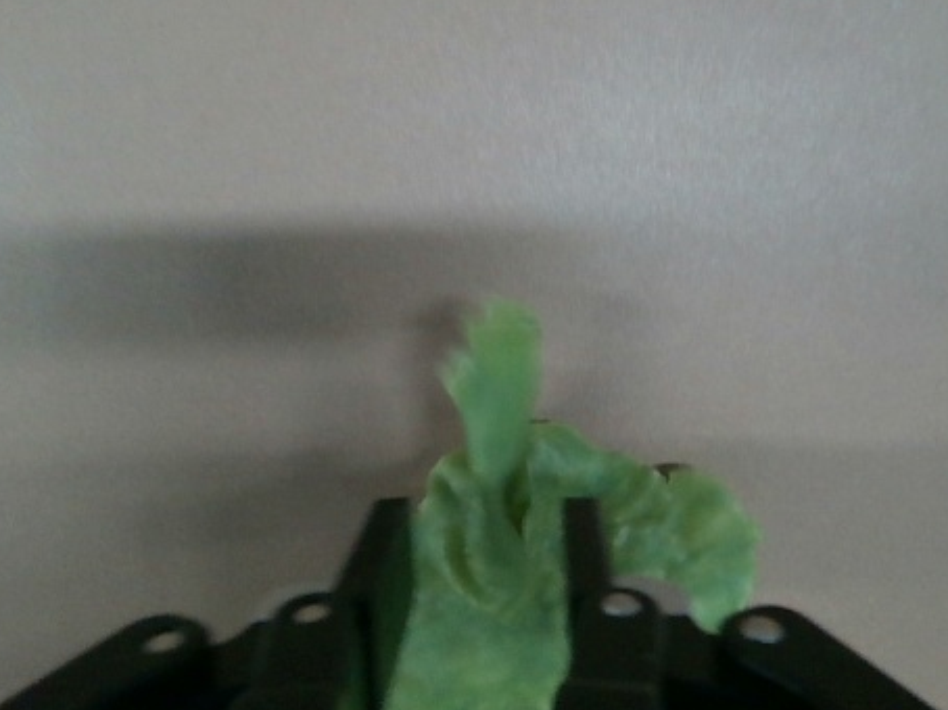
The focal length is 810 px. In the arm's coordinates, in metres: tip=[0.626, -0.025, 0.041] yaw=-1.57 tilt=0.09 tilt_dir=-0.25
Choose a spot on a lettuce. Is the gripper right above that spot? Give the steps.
Lettuce: pixel (481, 669)
Where the gripper would land: (486, 539)
Offset right in the image ≈ -0.001 m
Offset up in the image ≈ -0.025 m
Image right, in the arm's axes = (cos(yaw), sin(yaw)) = (cos(-1.57), sin(-1.57)) = (0.001, -1.000)
Image up, in the arm's axes = (-sin(yaw), cos(yaw)) = (1.000, 0.001)
Move = offset right × image right + offset up × image up = -0.001 × (0.001, -1.000) + (-0.025) × (1.000, 0.001) = (-0.025, 0.001) m
Goal = tip + move = (0.626, -0.025) + (-0.025, 0.001) = (0.601, -0.024) m
Length of the move = √((-0.025)² + 0.001²) = 0.025 m
Lined up (within 0.02 m)? 0.025 ≥ 0.02, so no
